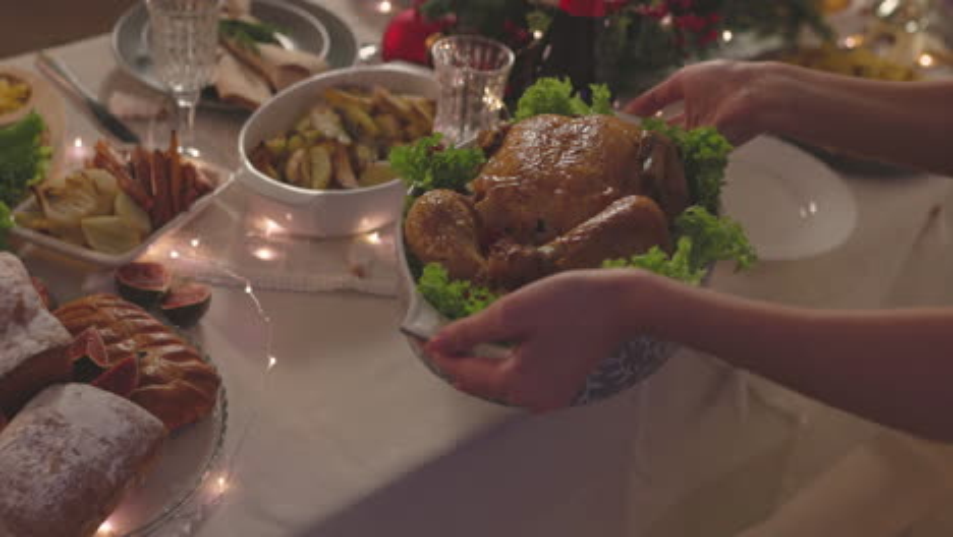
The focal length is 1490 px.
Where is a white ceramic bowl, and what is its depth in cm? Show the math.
Pixel: (332, 200)
Endpoints: (286, 228), (381, 66)
Size in the image = √((381 − 286)² + (228 − 66)²) = 188 px
Real size ≈ 19.3 cm
Distance = focal length × real size ÷ size in the image = 1490 × 19.3 ÷ 188 = 153.0 cm
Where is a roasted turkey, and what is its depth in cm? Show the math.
Pixel: (552, 202)
Endpoints: (408, 243), (681, 165)
Size in the image = √((681 − 408)² + (243 − 165)²) = 284 px
Real size ≈ 25.3 cm
Distance = focal length × real size ÷ size in the image = 1490 × 25.3 ÷ 284 = 132.7 cm
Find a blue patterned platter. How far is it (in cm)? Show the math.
Pixel: (597, 381)
Endpoints: (402, 304), (650, 375)
Size in the image = √((650 − 402)² + (375 − 304)²) = 258 px
Real size ≈ 22.2 cm
Distance = focal length × real size ÷ size in the image = 1490 × 22.2 ÷ 258 = 128.2 cm
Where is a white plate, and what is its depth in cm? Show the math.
Pixel: (141, 247)
Endpoints: (17, 236), (231, 182)
Size in the image = √((231 − 17)² + (236 − 182)²) = 221 px
Real size ≈ 22.5 cm
Distance = focal length × real size ÷ size in the image = 1490 × 22.5 ÷ 221 = 151.7 cm
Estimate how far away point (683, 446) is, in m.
1.578
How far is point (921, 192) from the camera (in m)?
1.742
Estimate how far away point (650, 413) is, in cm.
151.6
